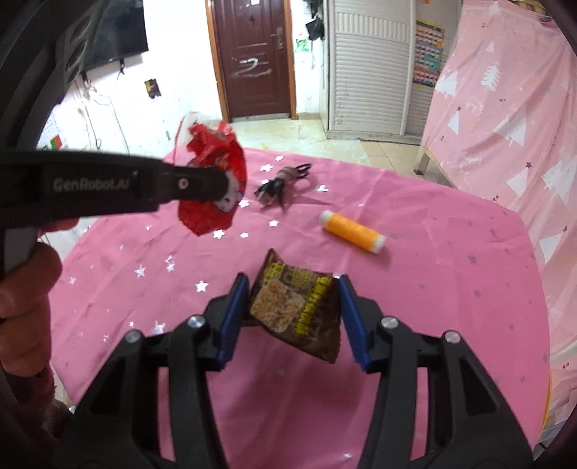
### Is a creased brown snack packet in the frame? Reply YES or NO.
YES

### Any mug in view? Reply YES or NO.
NO

